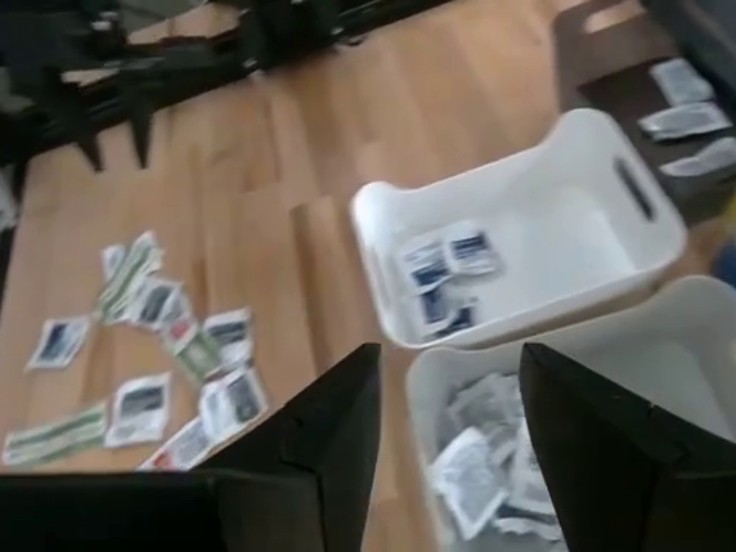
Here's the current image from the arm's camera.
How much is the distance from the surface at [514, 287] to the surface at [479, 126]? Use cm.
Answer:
Roughly 18.0 centimeters
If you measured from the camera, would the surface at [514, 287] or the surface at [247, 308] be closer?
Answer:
The surface at [514, 287]
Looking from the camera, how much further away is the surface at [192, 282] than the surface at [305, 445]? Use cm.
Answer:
Roughly 41.5 centimeters
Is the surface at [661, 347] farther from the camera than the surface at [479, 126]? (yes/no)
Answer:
No
